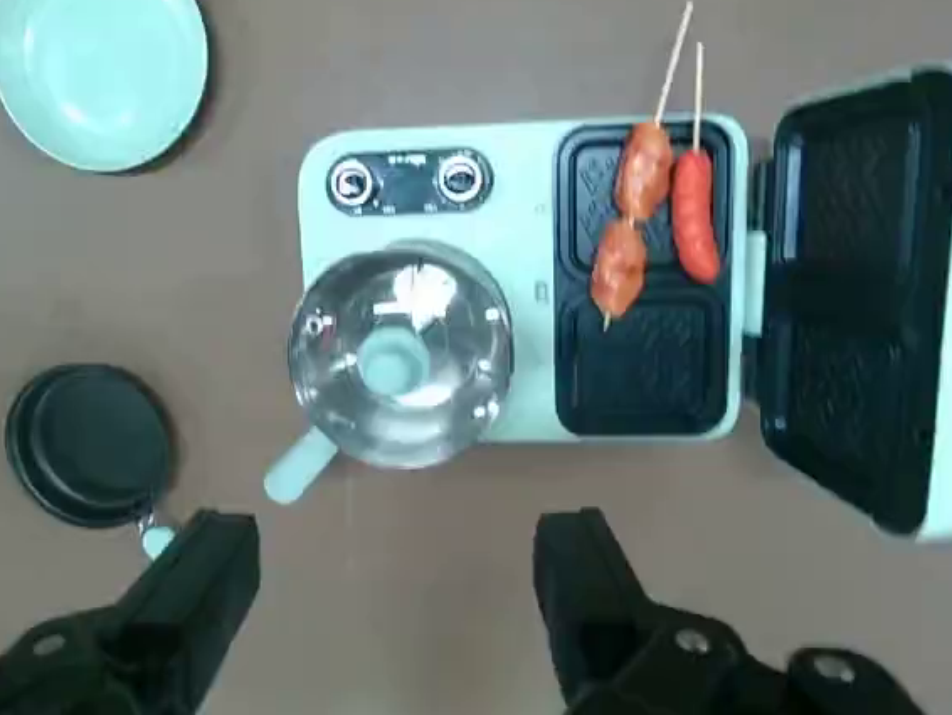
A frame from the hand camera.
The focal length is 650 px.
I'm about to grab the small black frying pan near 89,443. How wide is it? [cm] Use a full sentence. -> In reality, the small black frying pan near 89,443 is 17 cm wide.
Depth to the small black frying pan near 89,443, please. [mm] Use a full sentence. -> In this image, the depth of the small black frying pan near 89,443 is roughly 627 mm.
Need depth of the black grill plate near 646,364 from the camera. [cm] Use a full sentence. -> The estimated depth of the black grill plate near 646,364 from the camera is 52 cm.
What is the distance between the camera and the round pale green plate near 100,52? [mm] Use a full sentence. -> The camera sees the round pale green plate near 100,52 at a depth of 571 mm.
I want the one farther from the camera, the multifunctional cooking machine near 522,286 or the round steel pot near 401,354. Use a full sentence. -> In this photo, of the multifunctional cooking machine near 522,286 and the round steel pot near 401,354, the more distant one is the multifunctional cooking machine.
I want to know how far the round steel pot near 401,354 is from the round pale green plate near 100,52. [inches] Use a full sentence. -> The round steel pot near 401,354 and the round pale green plate near 100,52 sit about 16 in from each other.
